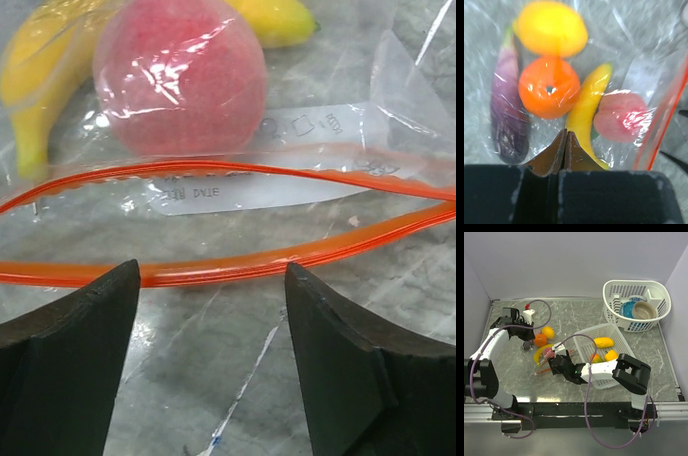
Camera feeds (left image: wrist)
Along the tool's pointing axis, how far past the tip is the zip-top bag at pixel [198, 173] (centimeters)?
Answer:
5.9
